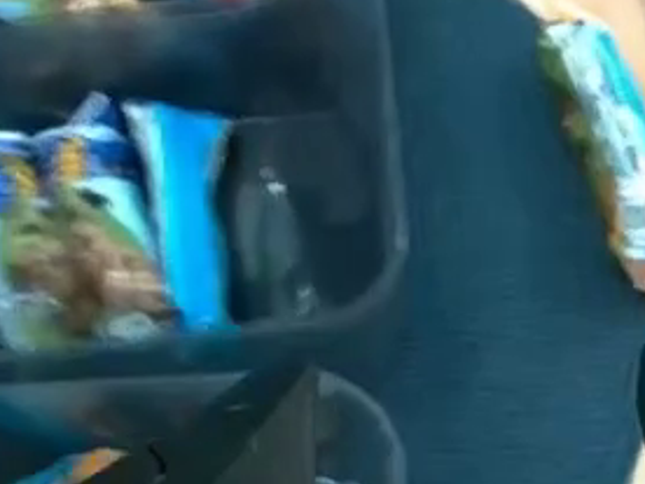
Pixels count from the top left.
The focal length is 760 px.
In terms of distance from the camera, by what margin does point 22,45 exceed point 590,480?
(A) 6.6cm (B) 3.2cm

(A) 6.6cm

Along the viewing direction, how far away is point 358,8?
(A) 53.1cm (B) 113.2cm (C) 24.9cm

(C) 24.9cm

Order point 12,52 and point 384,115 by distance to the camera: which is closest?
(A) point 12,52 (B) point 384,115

(B) point 384,115

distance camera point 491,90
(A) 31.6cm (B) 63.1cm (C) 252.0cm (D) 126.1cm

(A) 31.6cm

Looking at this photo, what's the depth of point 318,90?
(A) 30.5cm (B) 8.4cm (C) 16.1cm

(A) 30.5cm

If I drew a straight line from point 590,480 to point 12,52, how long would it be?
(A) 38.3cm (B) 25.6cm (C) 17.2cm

(B) 25.6cm

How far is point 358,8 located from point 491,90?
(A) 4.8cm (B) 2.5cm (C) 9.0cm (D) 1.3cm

(C) 9.0cm

